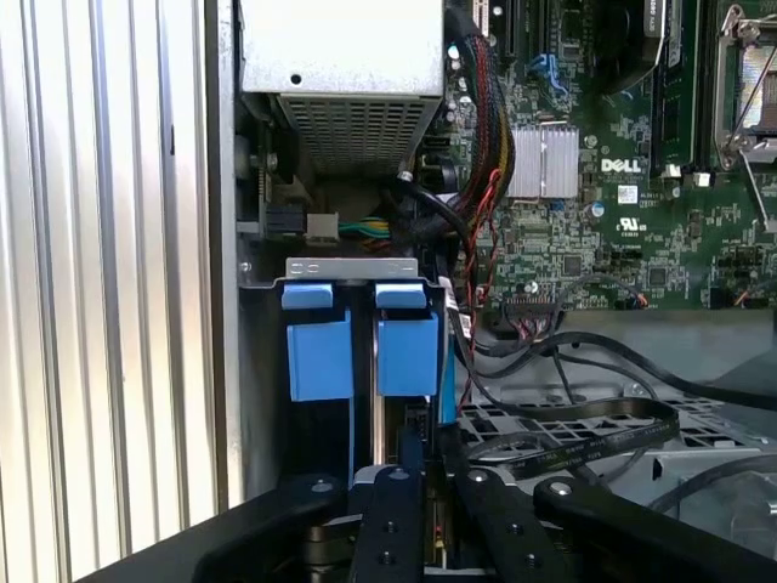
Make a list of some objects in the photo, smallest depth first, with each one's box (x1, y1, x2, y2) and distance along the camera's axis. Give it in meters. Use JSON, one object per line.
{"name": "silver heatsink", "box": [242, 0, 444, 175], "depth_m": 0.147}
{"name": "blue plastic drive caddy", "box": [282, 284, 353, 402], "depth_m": 0.162}
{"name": "blue plastic drive caddy", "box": [375, 283, 439, 397], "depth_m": 0.164}
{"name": "black flat cable", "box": [647, 454, 777, 514], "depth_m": 0.226}
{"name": "multicolored wire bundle", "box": [446, 9, 515, 356], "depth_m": 0.229}
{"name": "multicolored wire bundle", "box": [339, 216, 391, 239], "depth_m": 0.234}
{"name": "black cooling fan", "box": [595, 0, 667, 95], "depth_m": 0.242}
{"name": "silver heatsink", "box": [507, 125, 579, 200], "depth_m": 0.293}
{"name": "corrugated metal panel", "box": [0, 0, 217, 583], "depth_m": 0.306}
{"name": "green motherboard", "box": [432, 0, 777, 310], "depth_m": 0.308}

